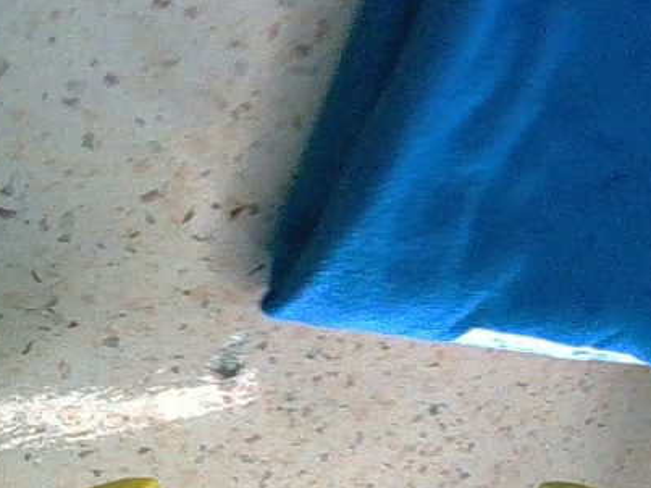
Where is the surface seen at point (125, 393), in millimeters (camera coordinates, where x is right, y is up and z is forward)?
(-38, -28, 118)

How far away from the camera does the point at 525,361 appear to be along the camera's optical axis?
7.70 inches

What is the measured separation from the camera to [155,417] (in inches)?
4.88

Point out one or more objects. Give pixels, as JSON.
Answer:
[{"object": "t-shirt", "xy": [598, 138]}]

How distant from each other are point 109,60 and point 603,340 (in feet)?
0.50

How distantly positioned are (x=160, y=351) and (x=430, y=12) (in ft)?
0.27

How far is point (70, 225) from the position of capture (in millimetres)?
102

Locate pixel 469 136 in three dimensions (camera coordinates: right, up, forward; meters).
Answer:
(0.029, 0.021, 0.127)

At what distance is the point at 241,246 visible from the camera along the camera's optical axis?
0.400ft

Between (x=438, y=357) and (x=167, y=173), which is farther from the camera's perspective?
(x=438, y=357)

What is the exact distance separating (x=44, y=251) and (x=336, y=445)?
0.09 meters

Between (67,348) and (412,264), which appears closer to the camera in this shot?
(67,348)

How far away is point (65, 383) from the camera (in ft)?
0.36

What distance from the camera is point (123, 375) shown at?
0.12 metres

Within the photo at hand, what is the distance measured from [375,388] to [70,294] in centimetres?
8.2

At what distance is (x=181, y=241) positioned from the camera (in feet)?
0.38

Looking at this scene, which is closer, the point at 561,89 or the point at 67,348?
the point at 67,348

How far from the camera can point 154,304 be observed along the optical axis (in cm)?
11.6
